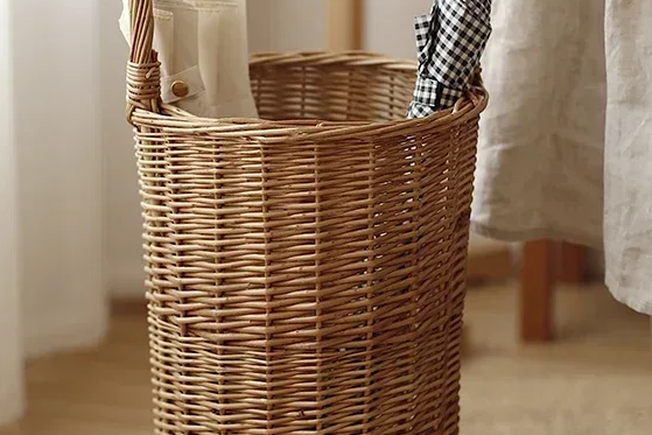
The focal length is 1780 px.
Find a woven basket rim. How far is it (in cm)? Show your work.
Pixel: (309, 127)
Edges: (138, 127), (481, 113)
Apparent size = √((481 − 138)² + (127 − 113)²) = 343 px
Actual size ≈ 26.5 cm
Distance from the camera = focal length × actual size / apparent size = 1780 × 26.5 / 343 = 137.5 cm
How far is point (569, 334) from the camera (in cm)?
204.7
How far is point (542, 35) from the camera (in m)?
1.57
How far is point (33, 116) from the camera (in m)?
1.93
